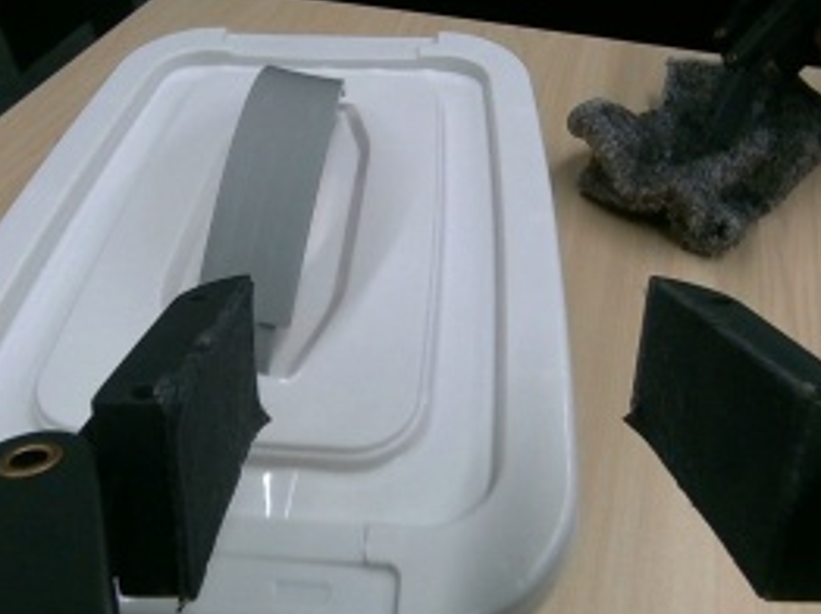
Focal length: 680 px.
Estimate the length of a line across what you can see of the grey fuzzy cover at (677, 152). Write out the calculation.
Physical span ~ 14.0 cm
Edge pixels: (569, 131), (802, 177)
Span in pixels = sqrt((802 - 569)**2 + (177 - 131)**2) = 237 px
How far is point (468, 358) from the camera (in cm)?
17.9
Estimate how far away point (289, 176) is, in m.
0.173
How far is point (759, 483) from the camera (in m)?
0.075
